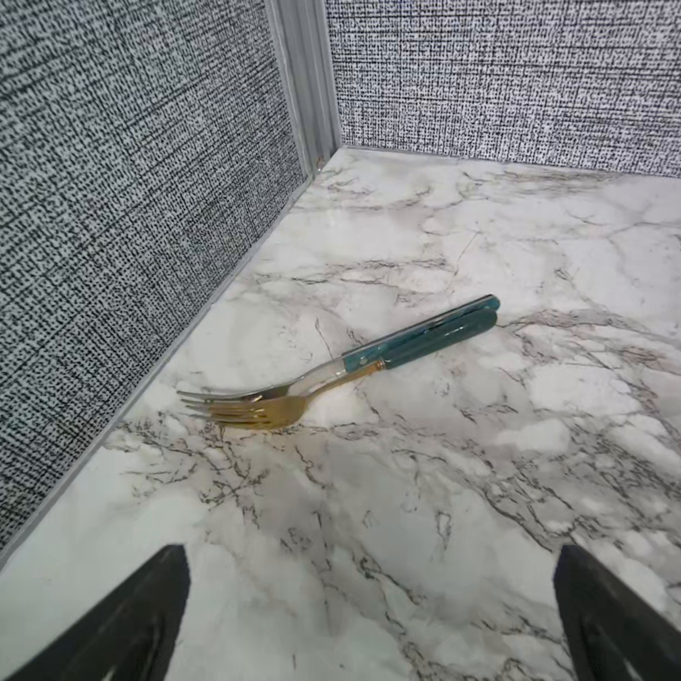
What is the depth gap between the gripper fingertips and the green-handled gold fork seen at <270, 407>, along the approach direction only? 0.114 m.
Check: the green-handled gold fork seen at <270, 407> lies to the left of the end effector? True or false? True.
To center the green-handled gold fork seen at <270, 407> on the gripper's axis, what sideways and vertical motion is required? 0.051 m left; 0.037 m down.
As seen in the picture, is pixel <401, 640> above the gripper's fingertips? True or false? False.
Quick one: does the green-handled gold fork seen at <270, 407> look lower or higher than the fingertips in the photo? Higher.
